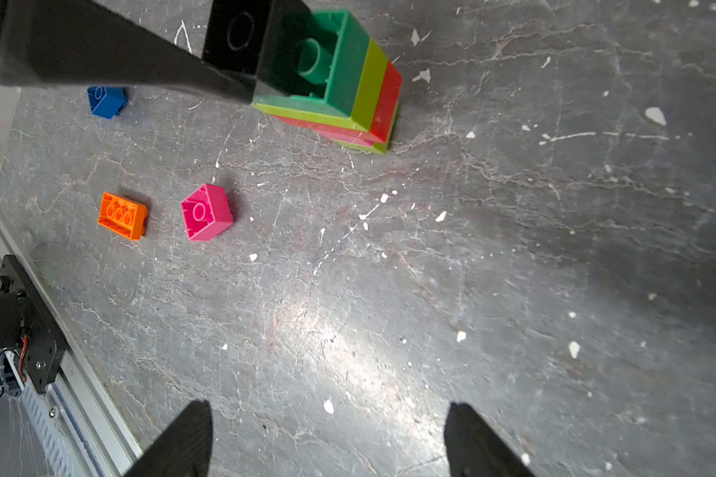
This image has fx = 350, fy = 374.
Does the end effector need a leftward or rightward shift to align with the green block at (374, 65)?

right

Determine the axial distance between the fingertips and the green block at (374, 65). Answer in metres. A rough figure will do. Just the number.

0.11

